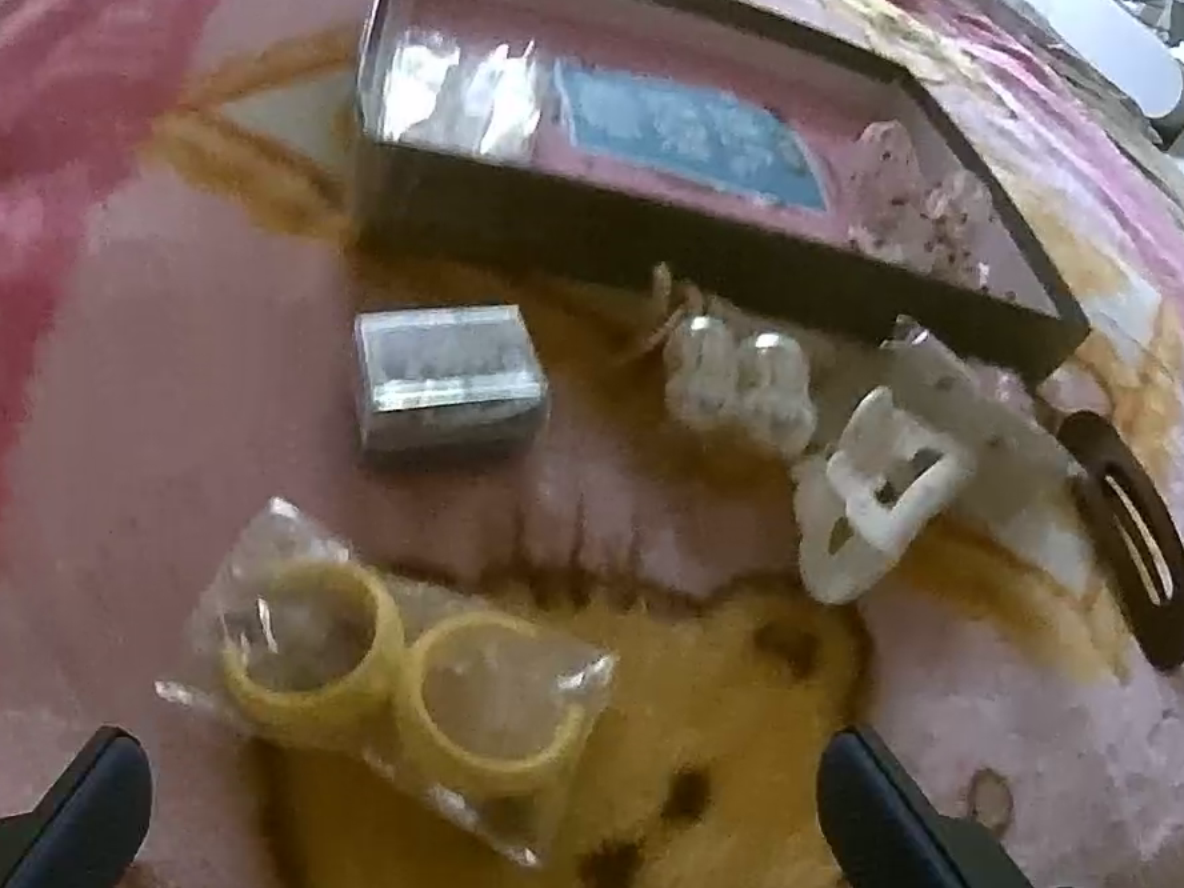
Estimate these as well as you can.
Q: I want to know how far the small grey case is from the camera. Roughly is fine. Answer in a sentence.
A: Looking through the camera, the small grey case is about 0.19 m away.
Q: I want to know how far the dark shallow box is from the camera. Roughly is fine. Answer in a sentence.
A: Looking through the camera, the dark shallow box is about 0.24 m away.
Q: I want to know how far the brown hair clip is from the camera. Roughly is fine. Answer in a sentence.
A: Looking through the camera, the brown hair clip is about 0.24 m away.
